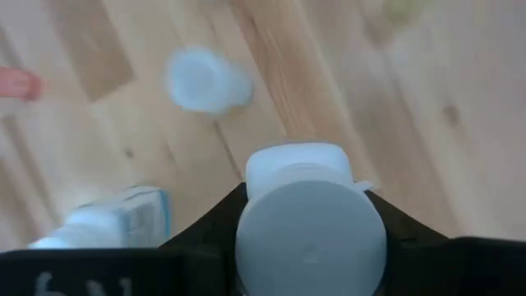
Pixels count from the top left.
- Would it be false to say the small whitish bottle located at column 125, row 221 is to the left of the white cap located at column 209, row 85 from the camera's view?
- no
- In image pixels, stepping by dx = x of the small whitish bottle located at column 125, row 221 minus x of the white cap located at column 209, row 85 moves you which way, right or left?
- left
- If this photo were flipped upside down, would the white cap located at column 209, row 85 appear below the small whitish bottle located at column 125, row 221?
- yes
